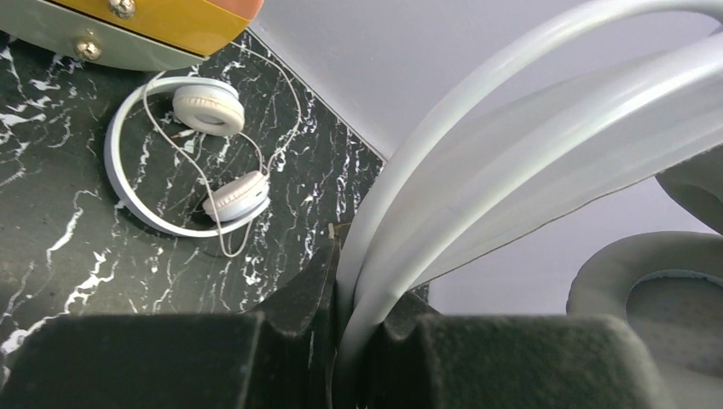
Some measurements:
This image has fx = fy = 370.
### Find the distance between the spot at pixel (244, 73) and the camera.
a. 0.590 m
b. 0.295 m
a.

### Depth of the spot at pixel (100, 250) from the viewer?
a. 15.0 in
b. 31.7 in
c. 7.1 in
a.

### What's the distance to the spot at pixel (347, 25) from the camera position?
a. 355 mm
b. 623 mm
b.

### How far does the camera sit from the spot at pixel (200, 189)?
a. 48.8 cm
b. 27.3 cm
a.

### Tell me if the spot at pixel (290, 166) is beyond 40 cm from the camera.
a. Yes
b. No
a.

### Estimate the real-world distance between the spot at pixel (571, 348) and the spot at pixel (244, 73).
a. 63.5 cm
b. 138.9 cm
a.

